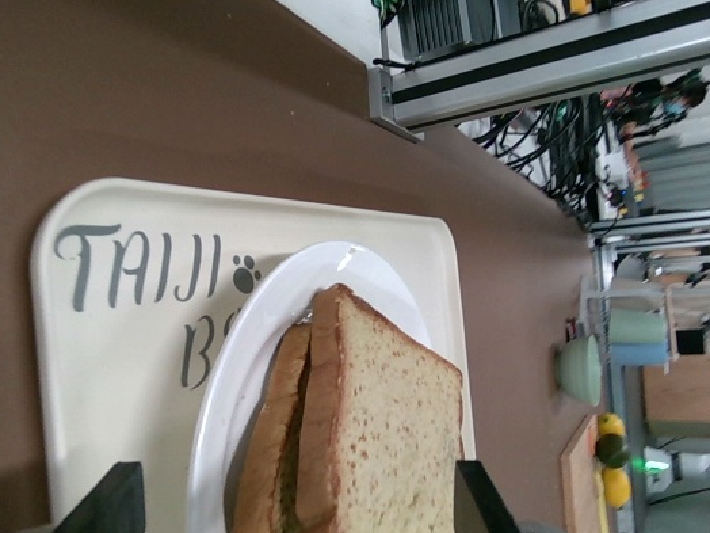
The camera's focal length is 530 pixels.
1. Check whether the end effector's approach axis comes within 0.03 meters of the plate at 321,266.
no
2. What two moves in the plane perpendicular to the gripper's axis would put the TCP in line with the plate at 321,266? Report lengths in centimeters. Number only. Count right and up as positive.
0.4, 5.6
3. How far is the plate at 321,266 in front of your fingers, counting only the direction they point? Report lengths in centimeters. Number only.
10.8
